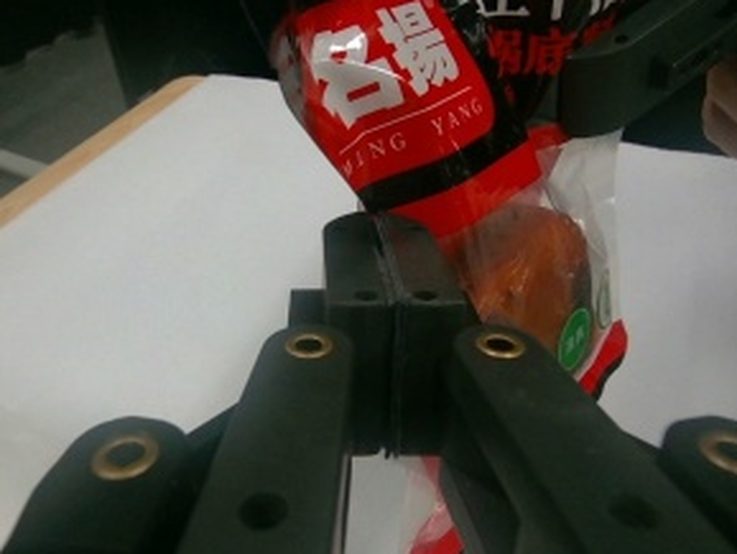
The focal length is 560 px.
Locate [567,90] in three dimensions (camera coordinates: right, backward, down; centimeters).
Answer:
(4.5, -12.8, -4.2)

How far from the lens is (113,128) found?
514mm

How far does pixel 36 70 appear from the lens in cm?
216.5

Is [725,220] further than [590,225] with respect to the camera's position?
Yes

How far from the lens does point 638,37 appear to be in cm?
12.2

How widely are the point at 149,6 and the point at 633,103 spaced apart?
1.379m

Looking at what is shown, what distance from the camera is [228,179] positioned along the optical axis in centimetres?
42.7

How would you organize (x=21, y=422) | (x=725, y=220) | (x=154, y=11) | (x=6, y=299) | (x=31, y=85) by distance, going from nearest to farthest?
(x=21, y=422) → (x=6, y=299) → (x=725, y=220) → (x=154, y=11) → (x=31, y=85)

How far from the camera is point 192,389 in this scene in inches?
11.45

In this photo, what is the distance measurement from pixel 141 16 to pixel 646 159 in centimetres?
124.0

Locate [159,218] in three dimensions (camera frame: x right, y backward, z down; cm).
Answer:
(-15.3, -39.4, -4.3)

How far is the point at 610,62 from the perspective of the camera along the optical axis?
0.402 feet

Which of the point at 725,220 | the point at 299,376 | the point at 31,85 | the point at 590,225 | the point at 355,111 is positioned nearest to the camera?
the point at 299,376

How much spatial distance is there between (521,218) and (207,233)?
0.298m

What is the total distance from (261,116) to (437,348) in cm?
45.4

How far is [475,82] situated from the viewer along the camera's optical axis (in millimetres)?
104

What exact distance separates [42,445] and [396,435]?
0.254 metres

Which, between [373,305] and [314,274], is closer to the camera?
[373,305]

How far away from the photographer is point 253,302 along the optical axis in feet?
1.100

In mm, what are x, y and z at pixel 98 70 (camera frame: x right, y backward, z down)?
(-1084, -2146, -827)

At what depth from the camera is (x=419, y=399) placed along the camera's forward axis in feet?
0.280

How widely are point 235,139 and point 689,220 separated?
1.148 ft
